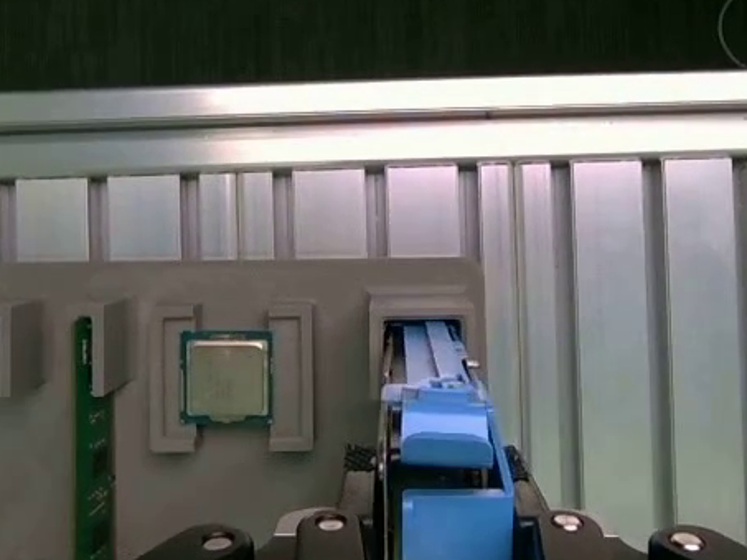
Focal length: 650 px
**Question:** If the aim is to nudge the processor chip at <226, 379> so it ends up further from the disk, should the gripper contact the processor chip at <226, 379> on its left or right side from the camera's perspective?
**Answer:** right

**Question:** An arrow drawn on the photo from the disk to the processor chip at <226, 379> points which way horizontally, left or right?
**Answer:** left

